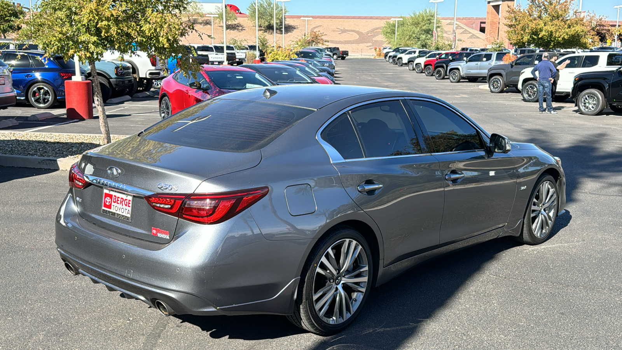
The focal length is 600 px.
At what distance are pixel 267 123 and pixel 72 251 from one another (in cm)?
149

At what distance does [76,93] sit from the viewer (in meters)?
15.1

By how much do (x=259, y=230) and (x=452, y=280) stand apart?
2232mm

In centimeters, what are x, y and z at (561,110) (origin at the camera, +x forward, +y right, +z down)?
(1945, 807, -208)

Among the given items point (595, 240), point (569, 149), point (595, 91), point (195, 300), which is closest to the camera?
point (195, 300)

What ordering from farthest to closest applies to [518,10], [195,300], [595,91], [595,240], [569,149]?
[518,10]
[595,91]
[569,149]
[595,240]
[195,300]

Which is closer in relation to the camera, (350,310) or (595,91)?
(350,310)

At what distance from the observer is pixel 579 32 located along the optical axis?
3634 cm

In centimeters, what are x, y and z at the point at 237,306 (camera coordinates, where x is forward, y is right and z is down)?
(343, -42, 75)

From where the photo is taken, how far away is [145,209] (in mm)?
3453

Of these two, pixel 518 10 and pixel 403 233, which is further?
pixel 518 10

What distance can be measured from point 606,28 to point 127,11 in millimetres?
72860

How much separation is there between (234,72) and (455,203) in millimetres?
9406

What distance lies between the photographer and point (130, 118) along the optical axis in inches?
627

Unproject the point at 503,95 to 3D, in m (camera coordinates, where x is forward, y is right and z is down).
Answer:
(26.53, 8.46, -3.52)

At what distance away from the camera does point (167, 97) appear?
13398mm

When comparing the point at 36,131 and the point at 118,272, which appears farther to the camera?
the point at 36,131

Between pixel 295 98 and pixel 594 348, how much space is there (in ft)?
8.56

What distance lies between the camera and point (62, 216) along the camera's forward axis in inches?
157

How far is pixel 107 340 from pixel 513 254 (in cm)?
373

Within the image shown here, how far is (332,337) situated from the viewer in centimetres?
392

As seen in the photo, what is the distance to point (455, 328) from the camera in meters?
4.07

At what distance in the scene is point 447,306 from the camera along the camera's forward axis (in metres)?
4.44
